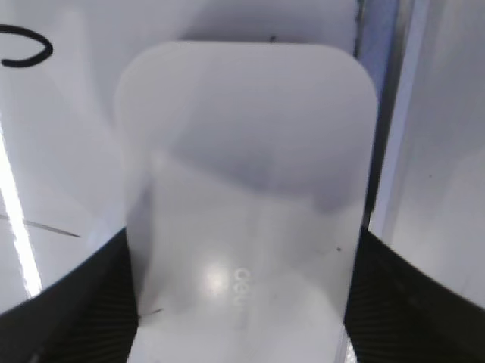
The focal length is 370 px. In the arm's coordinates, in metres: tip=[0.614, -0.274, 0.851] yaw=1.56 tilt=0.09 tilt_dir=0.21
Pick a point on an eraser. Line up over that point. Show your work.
Eraser: pixel (247, 204)
Spot straight below the gripper: (240, 245)
Error right in the image: about 0.002 m
Error up in the image: about 0.026 m
Image right, in the arm's axes = (cos(yaw), sin(yaw)) = (cos(1.56), sin(1.56)) = (0.011, 1.000)
Image up, in the arm's axes = (-sin(yaw), cos(yaw)) = (-1.000, 0.011)
Move = error right * image right + error up * image up = 0.002 * (0.011, 1.000) + 0.026 * (-1.000, 0.011) = (-0.026, 0.002) m
New position = tip + move = (0.614, -0.274) + (-0.026, 0.002) = (0.588, -0.272) m
Distance to move = sqrt((-0.026)^2 + 0.002^2) = 0.026 m
Lined up before moving (within 0.02 m)? 0.026 >= 0.02, so no
